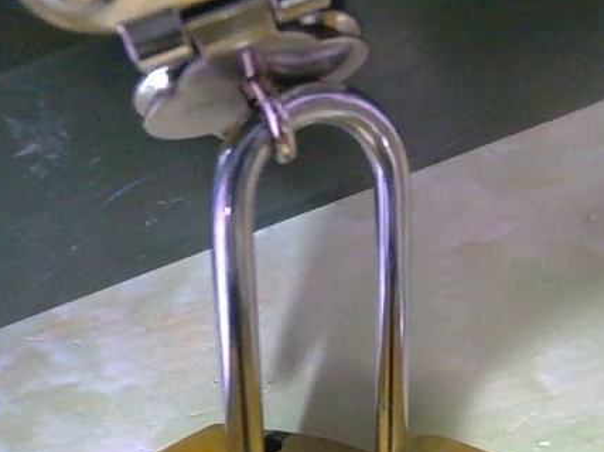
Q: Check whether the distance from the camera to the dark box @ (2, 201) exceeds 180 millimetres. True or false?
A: false
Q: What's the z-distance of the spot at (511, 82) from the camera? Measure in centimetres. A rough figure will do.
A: That's 9 centimetres.
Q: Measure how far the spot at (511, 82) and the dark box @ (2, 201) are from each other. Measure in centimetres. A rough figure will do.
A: roughly 8 centimetres
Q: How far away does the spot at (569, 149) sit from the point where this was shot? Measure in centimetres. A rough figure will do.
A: Depth: 11 centimetres.
